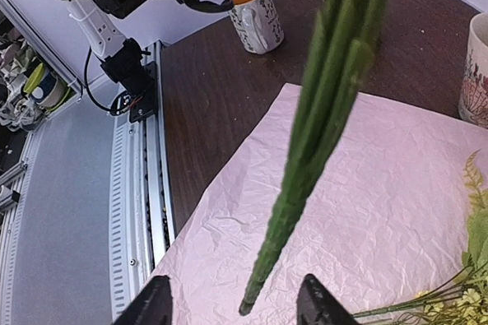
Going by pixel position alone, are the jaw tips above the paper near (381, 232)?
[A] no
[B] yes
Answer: [A]
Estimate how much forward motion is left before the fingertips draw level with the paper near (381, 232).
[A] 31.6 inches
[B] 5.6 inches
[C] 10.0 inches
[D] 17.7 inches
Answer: [B]
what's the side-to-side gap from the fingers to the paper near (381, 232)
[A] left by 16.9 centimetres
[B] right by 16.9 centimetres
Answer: [B]
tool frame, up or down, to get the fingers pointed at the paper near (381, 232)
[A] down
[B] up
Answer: [A]
